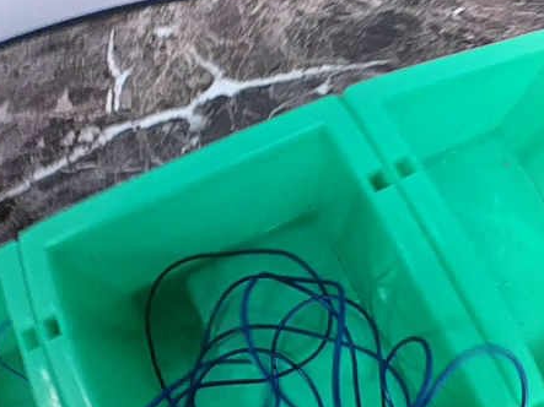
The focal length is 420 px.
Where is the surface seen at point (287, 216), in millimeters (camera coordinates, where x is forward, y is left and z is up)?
(197, -7, -6)

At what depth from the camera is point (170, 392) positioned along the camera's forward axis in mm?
169

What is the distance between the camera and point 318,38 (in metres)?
0.252

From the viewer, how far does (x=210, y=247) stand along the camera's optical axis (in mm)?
187

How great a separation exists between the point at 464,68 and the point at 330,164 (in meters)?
0.065

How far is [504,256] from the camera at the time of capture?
19.4 cm

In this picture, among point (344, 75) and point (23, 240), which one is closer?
point (23, 240)

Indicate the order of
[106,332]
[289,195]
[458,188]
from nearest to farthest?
[106,332], [289,195], [458,188]

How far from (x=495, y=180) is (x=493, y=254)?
1.68 inches

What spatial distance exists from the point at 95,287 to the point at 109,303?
11mm

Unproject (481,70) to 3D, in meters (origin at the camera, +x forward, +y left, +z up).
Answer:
(0.145, -0.081, 0.053)

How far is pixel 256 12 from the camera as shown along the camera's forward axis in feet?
0.863

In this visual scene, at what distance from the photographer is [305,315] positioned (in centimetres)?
18.5

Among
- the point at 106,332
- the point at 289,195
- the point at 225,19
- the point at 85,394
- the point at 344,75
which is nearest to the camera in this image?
the point at 85,394

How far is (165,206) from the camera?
13.6 centimetres

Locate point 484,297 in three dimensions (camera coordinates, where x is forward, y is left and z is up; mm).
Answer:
(112, -63, -28)

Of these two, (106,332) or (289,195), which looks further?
(289,195)

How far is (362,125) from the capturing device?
13.5cm

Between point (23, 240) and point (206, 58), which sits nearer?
point (23, 240)

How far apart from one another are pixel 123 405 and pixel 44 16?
1.022 feet

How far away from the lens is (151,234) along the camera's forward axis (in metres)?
0.148

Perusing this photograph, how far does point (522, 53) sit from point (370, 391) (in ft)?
0.535

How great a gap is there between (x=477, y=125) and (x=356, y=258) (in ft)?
0.345
